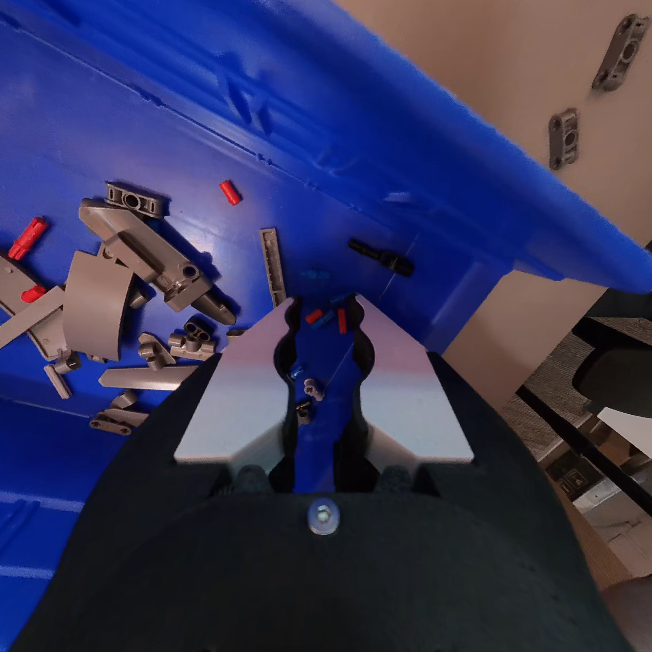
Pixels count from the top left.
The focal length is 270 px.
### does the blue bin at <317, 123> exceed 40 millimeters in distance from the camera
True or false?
True

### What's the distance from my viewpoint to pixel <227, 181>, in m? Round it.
0.12 meters

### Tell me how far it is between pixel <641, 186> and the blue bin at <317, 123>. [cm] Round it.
20 centimeters

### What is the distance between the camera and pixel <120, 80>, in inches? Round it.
4 inches

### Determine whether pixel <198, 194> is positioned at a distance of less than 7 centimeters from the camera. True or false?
False

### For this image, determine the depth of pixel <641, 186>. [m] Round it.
0.15 meters

